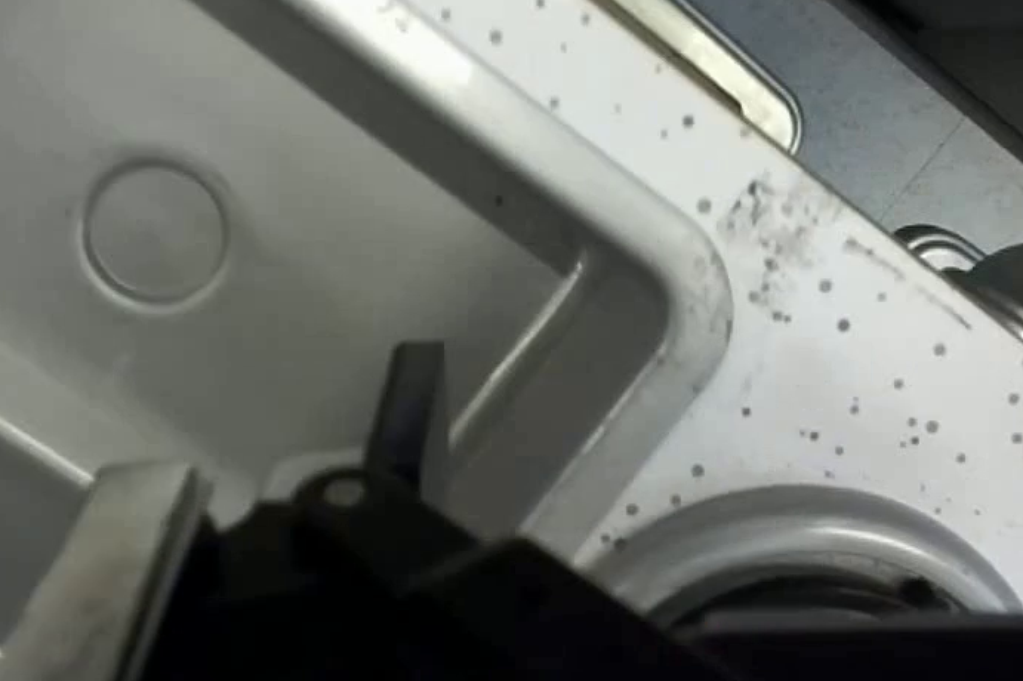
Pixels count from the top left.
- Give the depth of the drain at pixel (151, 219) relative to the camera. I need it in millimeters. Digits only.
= 309
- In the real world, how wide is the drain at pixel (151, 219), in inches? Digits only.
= 1.6
